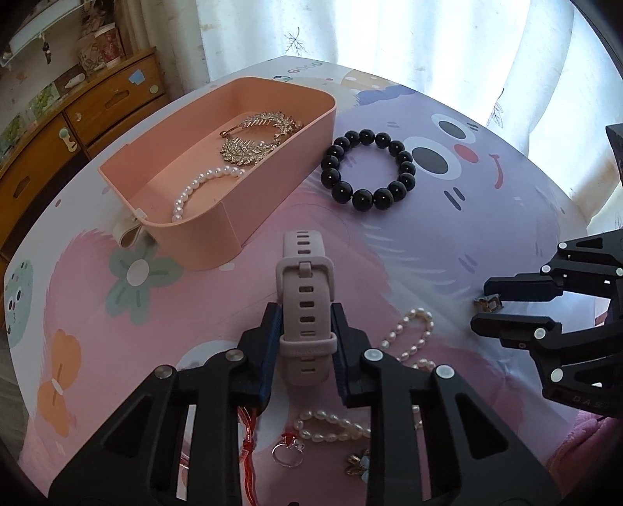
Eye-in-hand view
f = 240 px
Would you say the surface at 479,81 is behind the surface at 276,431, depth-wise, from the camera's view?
Yes.

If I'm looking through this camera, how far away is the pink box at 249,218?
14.4cm.

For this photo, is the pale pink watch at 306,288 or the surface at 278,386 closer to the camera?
The pale pink watch at 306,288.

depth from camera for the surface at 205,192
17.6cm.

